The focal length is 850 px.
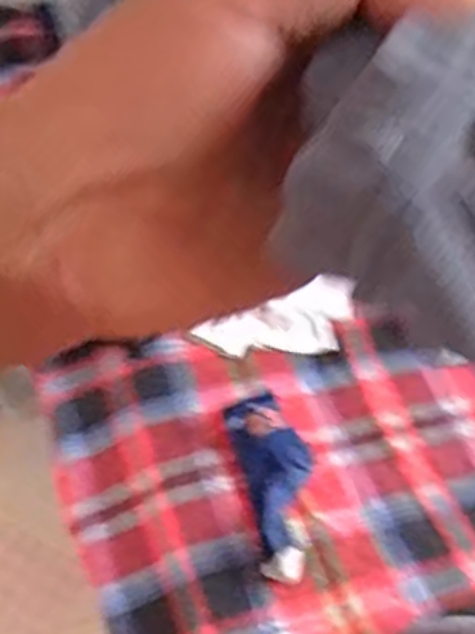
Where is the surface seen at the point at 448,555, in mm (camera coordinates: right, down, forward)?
(201, 228, 826)

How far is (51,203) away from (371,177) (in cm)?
6.5

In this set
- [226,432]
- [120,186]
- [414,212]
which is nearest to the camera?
[414,212]

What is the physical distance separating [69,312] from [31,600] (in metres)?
1.226

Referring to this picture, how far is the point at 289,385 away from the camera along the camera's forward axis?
946mm

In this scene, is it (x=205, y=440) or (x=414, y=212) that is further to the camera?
(x=205, y=440)

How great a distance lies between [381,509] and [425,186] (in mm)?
743

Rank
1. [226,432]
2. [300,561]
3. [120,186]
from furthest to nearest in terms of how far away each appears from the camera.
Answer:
[226,432]
[300,561]
[120,186]

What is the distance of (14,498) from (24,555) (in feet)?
0.307

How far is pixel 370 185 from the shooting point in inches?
5.91

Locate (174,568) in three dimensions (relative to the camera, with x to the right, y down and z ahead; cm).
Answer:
(-5.9, 23.4, 79.2)

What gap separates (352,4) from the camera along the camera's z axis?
0.554 ft

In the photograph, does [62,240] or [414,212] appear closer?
[414,212]

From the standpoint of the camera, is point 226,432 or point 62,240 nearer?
point 62,240

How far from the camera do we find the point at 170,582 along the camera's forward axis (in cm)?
78.7

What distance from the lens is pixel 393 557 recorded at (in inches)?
32.35

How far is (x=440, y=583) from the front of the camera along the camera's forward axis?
2.652 ft

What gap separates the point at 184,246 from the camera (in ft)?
0.603

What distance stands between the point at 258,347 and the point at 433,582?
308 millimetres

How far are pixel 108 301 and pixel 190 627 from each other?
0.638m

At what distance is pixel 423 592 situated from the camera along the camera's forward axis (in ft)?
2.629

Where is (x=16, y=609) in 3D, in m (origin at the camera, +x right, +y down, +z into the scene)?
(-0.338, 0.447, 1.292)

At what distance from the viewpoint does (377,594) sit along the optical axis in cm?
80.0
